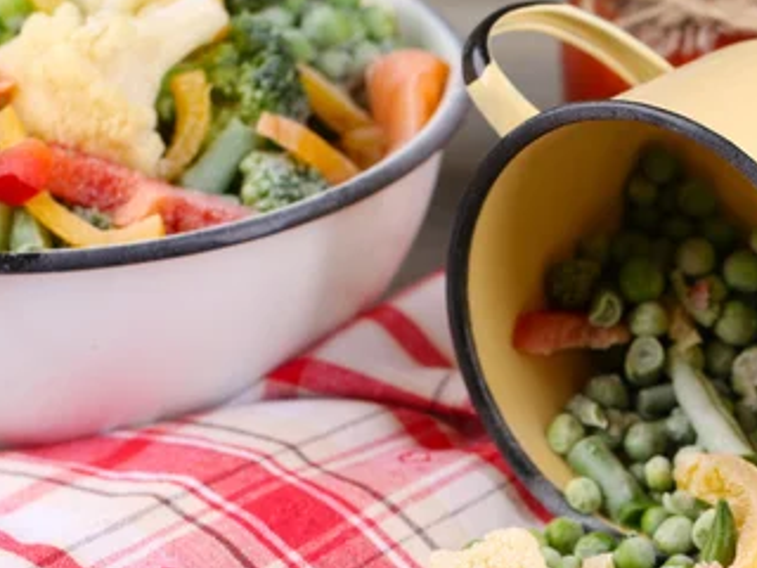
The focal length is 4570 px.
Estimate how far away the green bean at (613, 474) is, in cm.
109.0
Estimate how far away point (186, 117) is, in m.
1.124
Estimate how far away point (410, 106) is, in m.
1.154
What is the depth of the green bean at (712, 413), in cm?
108.8
